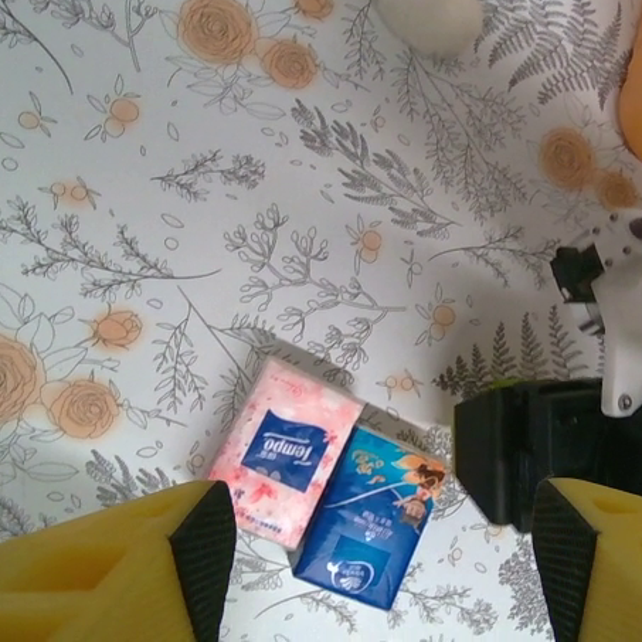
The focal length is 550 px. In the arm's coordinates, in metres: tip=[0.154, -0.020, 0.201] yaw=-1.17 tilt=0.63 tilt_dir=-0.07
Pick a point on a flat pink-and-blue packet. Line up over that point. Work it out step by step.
Flat pink-and-blue packet: pixel (286, 451)
Where the gripper would land: (268, 415)
Error right in the image: about 0.009 m
Error up in the image: about -0.017 m
Image right, in the arm's axes = (cos(yaw), sin(yaw)) = (cos(-1.17), sin(-1.17)) = (0.390, -0.921)
Image up, in the arm's axes = (-sin(yaw), cos(yaw)) = (0.921, 0.390)
Move = error right * image right + error up * image up = 0.009 * (0.390, -0.921) + (-0.017) * (0.921, 0.390) = (-0.012, -0.015) m
Target = tip + move = (0.154, -0.020) + (-0.012, -0.015) = (0.142, -0.035) m
Distance to move = sqrt((-0.012)^2 + (-0.015)^2) = 0.019 m
Lined up before moving (within 0.02 m)? 0.019 < 0.02, so yes
